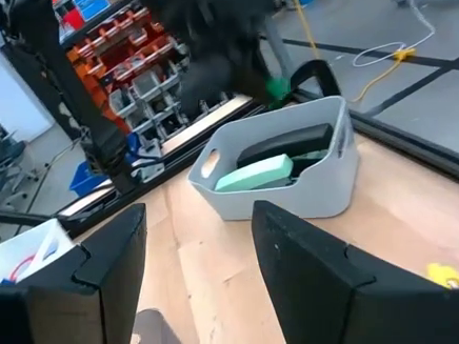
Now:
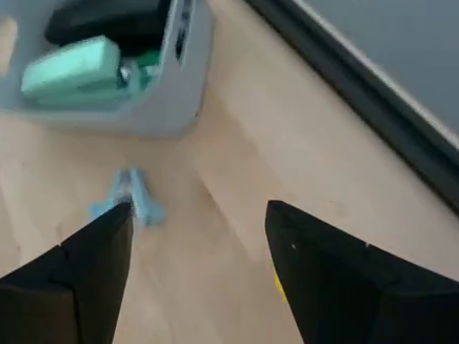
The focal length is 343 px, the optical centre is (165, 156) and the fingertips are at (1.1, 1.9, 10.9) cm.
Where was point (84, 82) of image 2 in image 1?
[264, 181]
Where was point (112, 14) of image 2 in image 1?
[291, 141]
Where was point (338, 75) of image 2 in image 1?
out of view
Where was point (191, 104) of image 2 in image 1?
[344, 194]
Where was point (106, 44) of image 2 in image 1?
[286, 156]
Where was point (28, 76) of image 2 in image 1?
[222, 181]
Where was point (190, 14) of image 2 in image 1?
[346, 139]
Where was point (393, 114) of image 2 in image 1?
out of view
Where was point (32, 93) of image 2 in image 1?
[222, 190]
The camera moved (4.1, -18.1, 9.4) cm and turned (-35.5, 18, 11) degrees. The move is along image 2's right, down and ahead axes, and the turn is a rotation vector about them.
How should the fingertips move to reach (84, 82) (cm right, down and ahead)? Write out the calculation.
In image 1: (264, 181)
Lens distortion: small
Corrected for the turn = (264, 181) rotated by (35.5, -18, -11) degrees = (138, -62)
Disparity in y = -62 - 82 = -144 px
Pixels from centre = -62 - 156 = -218 px
Depth = (focal length * move down - pixels from centre * move ahead) / disparity = (343 * (-18.1) - (-218) * 9.4) / (-144) = (-6208.3 - (-2049.2)) / (-144) = -4159.1 / (-144) = 28.9 cm
Right of the camera = (x - centre x) * depth / focal length = (84 - 165) * 28.9 / 343 = -6.8 cm
Down from the camera = (y - centre y) * depth / focal length = (82 - 156) * 28.9 / 343 = -6.2 cm
Offset = (right, down, depth) - fingertips = (-6.8, -6.2, 28.9) - (1.1, 1.9, 10.9) = (-7.9, -8.1, 18.0) cm
Between the fingers? no
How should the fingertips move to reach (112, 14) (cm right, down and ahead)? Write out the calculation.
In image 1: (291, 141)
Lens distortion: small
Corrected for the turn = (291, 141) rotated by (35.5, -18, -11) degrees = (163, -123)
Disparity in y = -123 - 14 = -137 px
Pixels from centre = -123 - 156 = -279 px
Depth = (focal length * move down - pixels from centre * move ahead) / disparity = (343 * (-18.1) - (-279) * 9.4) / (-137) = (-6208.3 - (-2622.6)) / (-137) = -3585.7 / (-137) = 26.2 cm
Right of the camera ~ -4.1 cm
Down from the camera ~ -11.0 cm
Offset = (right, down, depth) - fingertips = (-4.1, -11.0, 26.2) - (1.1, 1.9, 10.9) = (-5.2, -12.9, 15.3) cm
Between the fingers? no
